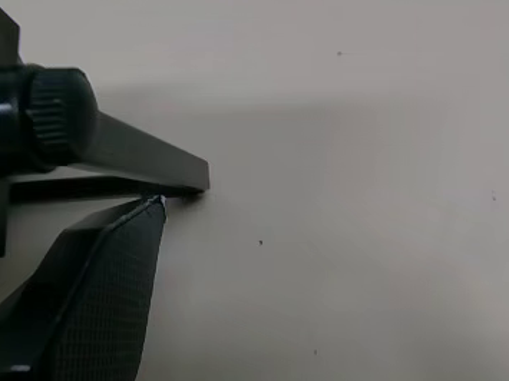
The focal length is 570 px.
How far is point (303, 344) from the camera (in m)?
0.137
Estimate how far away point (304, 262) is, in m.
0.159
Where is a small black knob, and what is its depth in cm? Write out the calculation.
Location: (62, 112)
Edges: (61, 69), (61, 164)
Apparent size = 164 − 69 = 95 px
Actual size ≈ 1.4 cm
Depth = focal length × actual size ÷ apparent size = 570 × 1.4 ÷ 95 = 8.4 cm
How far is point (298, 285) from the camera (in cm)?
15.2
